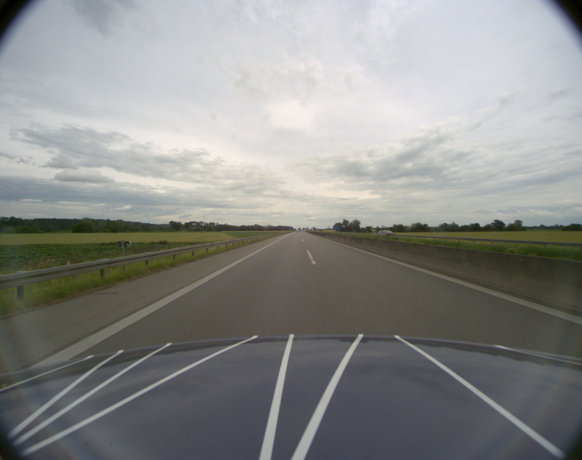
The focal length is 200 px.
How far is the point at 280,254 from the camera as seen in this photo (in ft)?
45.3

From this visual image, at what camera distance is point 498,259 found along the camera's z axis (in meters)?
5.72

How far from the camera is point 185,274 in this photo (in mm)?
8228

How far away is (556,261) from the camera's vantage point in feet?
15.0

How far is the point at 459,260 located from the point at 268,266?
7.03 metres

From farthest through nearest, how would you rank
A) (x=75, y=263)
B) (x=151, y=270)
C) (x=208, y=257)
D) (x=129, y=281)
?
(x=75, y=263) → (x=208, y=257) → (x=151, y=270) → (x=129, y=281)

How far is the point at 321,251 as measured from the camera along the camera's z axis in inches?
581

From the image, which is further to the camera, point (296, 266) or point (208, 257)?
point (208, 257)

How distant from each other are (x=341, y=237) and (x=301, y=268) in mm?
15354

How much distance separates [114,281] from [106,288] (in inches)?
21.9

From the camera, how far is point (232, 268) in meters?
9.28

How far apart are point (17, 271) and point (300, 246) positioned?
2423 cm

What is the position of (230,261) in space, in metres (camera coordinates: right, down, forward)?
(-3.39, 1.61, 11.16)

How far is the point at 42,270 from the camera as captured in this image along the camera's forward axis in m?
17.1

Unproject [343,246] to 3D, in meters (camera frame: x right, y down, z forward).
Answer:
(4.55, 1.28, 18.06)

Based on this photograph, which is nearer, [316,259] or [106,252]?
[316,259]

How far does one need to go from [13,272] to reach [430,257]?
29441 millimetres

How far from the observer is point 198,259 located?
11.9 m

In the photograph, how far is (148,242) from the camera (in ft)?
169

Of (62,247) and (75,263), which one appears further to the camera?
(62,247)

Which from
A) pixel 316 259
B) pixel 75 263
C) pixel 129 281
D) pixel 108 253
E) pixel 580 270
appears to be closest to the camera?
pixel 580 270

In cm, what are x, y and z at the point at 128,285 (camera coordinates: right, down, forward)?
(-538, 175, 674)

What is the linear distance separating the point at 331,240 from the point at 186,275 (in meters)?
20.9
